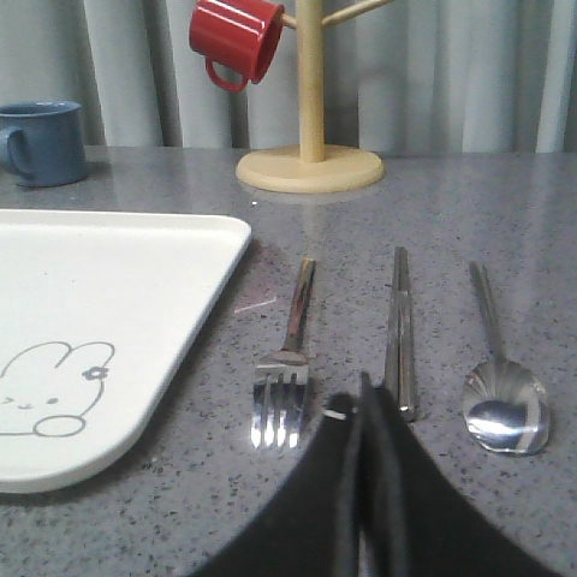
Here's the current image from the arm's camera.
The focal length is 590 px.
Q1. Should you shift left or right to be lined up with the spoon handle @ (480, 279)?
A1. right

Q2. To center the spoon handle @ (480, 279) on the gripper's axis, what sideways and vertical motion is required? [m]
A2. right by 0.077, down by 0.064

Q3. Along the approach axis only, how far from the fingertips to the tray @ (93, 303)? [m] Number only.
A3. 0.217

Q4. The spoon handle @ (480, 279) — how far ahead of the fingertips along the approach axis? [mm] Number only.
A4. 255

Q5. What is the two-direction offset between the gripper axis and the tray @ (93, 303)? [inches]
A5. left by 6.1, down by 2.6

